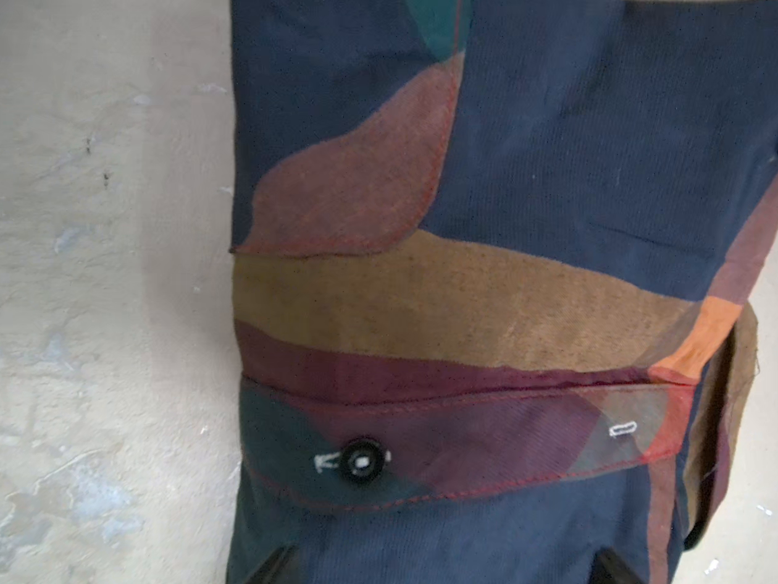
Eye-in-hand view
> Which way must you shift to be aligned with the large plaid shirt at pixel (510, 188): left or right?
To reach the large plaid shirt at pixel (510, 188), the hand has to go right.
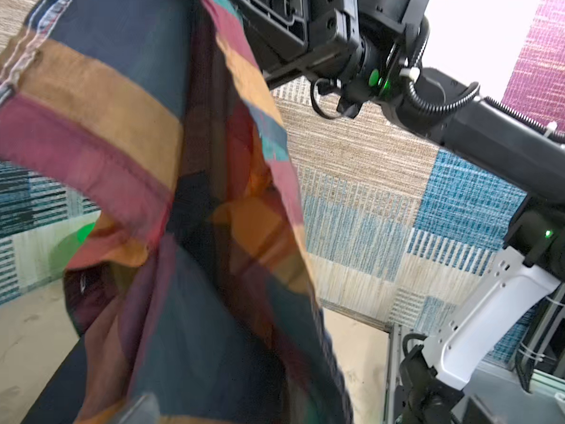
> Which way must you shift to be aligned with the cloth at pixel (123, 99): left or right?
To reach the cloth at pixel (123, 99), the hand has to go left.
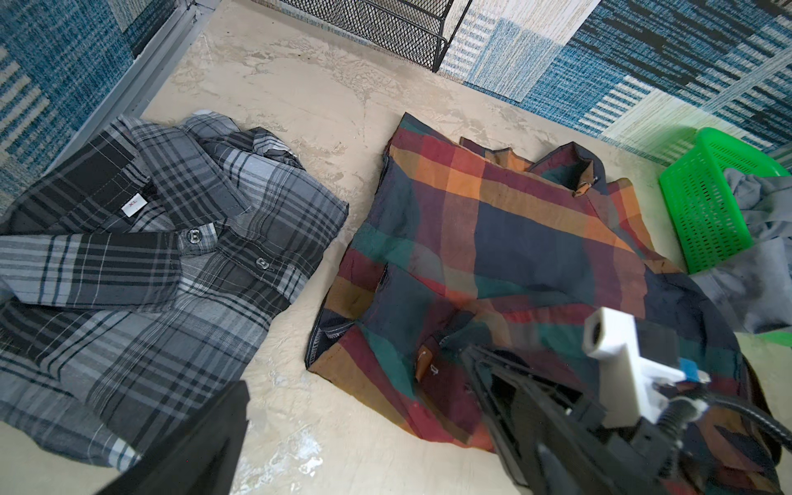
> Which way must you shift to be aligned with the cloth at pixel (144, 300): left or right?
To reach the cloth at pixel (144, 300), the hand has to go left.
